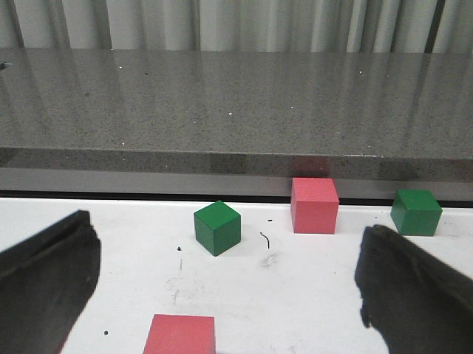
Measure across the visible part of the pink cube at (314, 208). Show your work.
Real span ~ 8.1 cm
Endpoints: (314, 232), (315, 177)
Apparent span = sqrt((315 - 314)**2 + (232 - 177)**2) = 55 px
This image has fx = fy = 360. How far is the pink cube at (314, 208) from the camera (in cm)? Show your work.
Depth = focal length * real span / apparent span = 360 * 8.1 / 55 = 53.0 cm
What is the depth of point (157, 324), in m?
0.340
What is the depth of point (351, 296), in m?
0.441
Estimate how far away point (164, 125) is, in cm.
64.3
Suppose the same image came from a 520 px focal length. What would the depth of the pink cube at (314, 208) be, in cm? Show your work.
Depth = focal length * real span / apparent span = 520 * 8.1 / 55 = 76.6 cm
